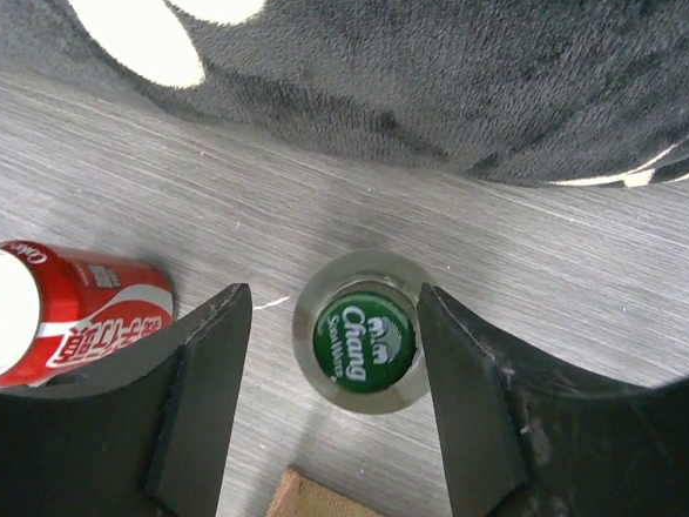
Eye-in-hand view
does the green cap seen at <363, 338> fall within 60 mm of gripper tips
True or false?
true
